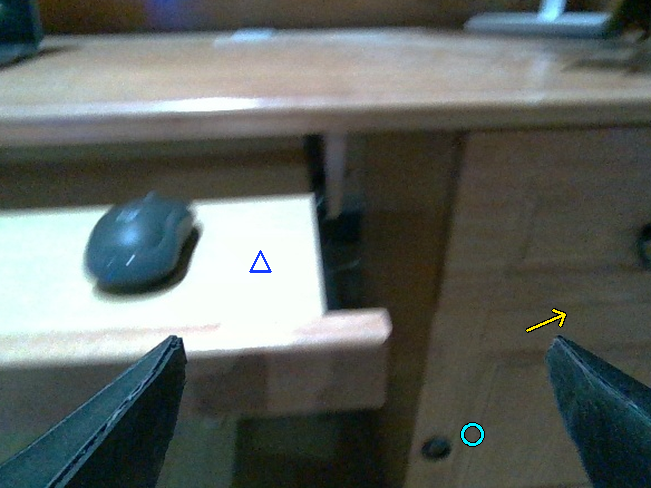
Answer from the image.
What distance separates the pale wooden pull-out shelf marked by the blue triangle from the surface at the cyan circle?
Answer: about 46.1 cm
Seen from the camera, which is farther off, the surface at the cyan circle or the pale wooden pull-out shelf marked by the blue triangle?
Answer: the surface at the cyan circle
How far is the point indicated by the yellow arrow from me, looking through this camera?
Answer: about 48.4 cm
